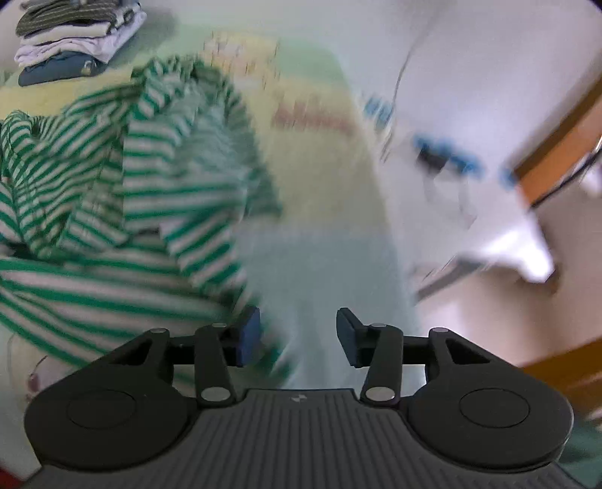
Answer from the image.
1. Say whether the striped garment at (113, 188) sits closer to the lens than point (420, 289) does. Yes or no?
Yes.
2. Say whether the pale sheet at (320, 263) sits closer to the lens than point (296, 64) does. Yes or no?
Yes.
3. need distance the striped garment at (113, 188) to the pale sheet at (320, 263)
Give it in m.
0.211m.
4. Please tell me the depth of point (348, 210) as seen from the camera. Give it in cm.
30.7cm.
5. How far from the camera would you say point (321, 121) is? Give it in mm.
380mm.
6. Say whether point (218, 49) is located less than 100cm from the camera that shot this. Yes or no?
Yes.
